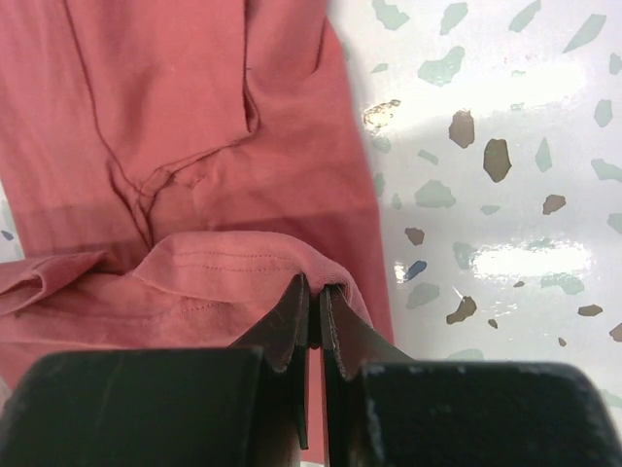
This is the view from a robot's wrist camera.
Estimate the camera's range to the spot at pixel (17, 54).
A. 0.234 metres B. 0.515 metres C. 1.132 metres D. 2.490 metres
A

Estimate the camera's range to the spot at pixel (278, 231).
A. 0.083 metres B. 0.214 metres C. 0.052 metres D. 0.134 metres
B

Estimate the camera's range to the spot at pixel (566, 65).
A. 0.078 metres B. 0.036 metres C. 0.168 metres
C

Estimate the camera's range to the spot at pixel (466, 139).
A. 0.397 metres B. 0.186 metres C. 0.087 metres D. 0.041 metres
B

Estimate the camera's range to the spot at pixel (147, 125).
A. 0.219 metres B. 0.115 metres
A

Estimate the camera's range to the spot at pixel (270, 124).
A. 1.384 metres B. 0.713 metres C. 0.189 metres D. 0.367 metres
C

